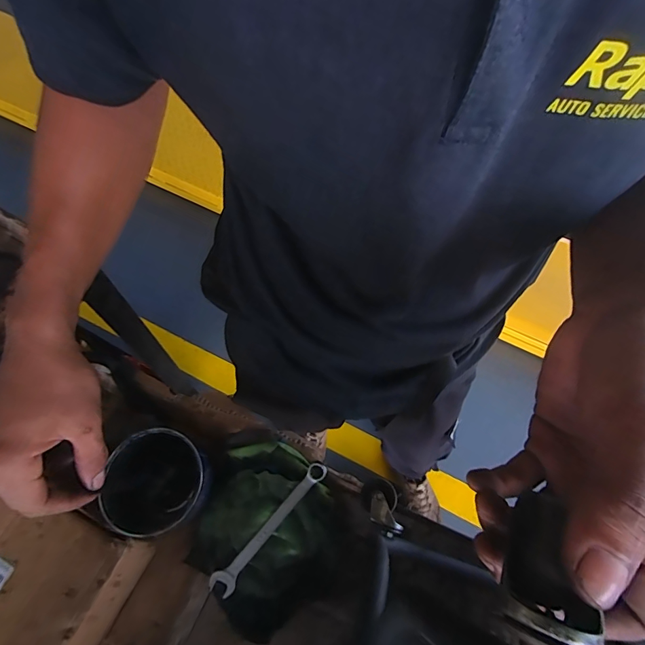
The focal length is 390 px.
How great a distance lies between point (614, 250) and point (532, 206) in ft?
0.18

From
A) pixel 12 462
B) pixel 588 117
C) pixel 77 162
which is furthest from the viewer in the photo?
pixel 77 162

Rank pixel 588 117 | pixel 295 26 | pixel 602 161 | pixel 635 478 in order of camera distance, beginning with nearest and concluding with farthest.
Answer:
pixel 635 478, pixel 295 26, pixel 588 117, pixel 602 161

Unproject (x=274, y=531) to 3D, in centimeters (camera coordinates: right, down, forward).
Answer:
(-5.3, 23.3, 43.5)

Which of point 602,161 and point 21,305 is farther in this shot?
point 21,305

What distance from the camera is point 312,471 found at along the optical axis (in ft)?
1.46

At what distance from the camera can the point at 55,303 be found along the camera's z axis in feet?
1.01

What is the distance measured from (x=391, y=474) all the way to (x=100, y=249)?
1.14 meters

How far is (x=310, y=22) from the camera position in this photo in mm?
155

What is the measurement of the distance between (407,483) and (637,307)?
1113mm

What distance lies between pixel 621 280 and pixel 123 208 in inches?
15.34

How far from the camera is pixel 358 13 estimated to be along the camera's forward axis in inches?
5.85

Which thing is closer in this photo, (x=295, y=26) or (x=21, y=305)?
(x=295, y=26)

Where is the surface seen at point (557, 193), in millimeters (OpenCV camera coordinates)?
(137, -75, 227)

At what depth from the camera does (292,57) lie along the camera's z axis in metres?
0.17

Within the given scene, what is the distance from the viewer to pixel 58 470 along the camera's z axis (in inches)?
13.28

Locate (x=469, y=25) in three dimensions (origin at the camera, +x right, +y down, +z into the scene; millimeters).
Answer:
(54, -109, 143)

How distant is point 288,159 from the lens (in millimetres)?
213

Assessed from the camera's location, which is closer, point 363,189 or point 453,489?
point 363,189

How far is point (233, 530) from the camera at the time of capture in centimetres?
44.3

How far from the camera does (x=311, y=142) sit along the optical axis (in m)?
0.20

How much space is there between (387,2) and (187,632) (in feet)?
1.83

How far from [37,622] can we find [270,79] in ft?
1.60
